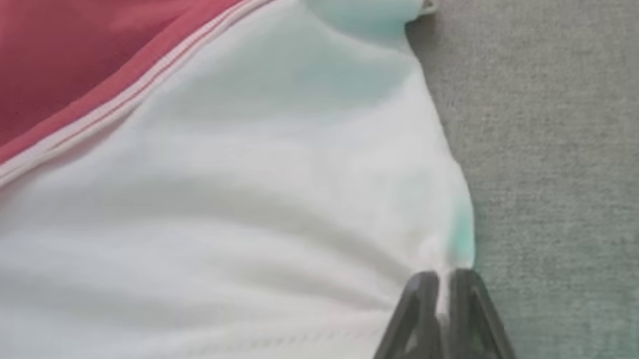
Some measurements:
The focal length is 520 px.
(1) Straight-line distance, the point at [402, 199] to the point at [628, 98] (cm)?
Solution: Approx. 6.1 centimetres.
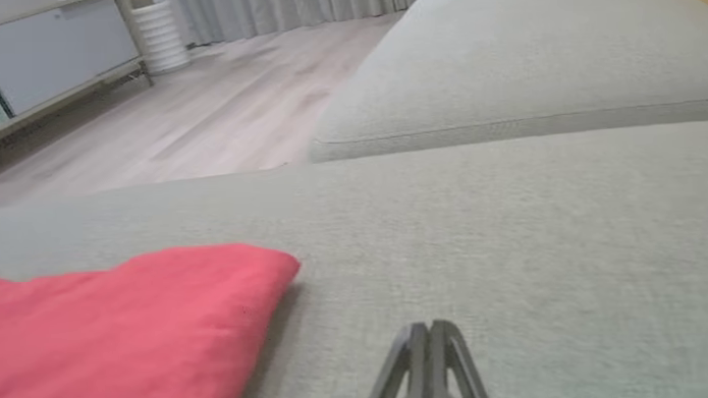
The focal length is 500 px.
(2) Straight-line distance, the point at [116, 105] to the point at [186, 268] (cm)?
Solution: Approx. 287.2 centimetres.
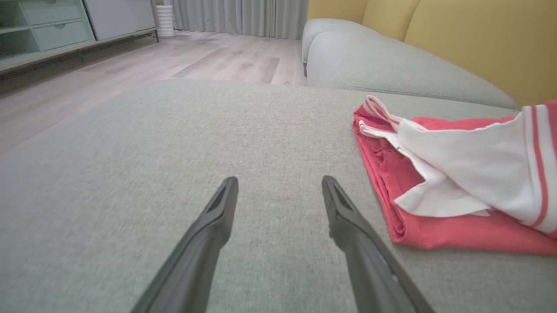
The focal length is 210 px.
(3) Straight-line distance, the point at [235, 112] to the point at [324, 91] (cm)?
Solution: Approx. 18.5 centimetres.
